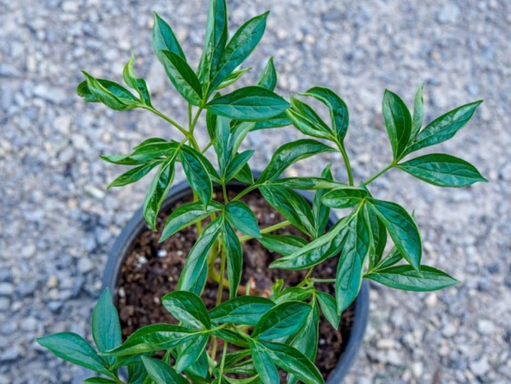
Give me the range from the camera to the black plastic pot.
Measured from the camera, the black plastic pot is 96.3 cm away.
